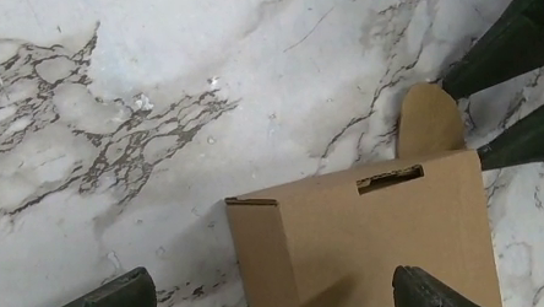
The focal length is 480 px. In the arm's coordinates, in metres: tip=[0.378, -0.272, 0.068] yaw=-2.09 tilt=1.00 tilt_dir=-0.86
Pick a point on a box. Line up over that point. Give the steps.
Box: pixel (324, 242)
Spot straight below the gripper: (218, 269)
Offset right in the picture: about 0.017 m
Offset up in the picture: about 0.011 m
Picture right, in the arm's axes = (cos(yaw), sin(yaw)) = (cos(-2.09), sin(-2.09)) = (-0.496, -0.868)
Picture up, in the arm's axes = (-sin(yaw), cos(yaw)) = (0.868, -0.496)
Move = offset right * picture right + offset up * picture up = 0.017 * (-0.496, -0.868) + 0.011 * (0.868, -0.496) = (0.001, -0.020) m
New position = tip + move = (0.378, -0.272) + (0.001, -0.020) = (0.379, -0.292) m
Distance to move = sqrt(0.001^2 + (-0.020)^2) = 0.02002 m
Lined up before moving (within 0.02 m)? 0.02002 >= 0.02, so no
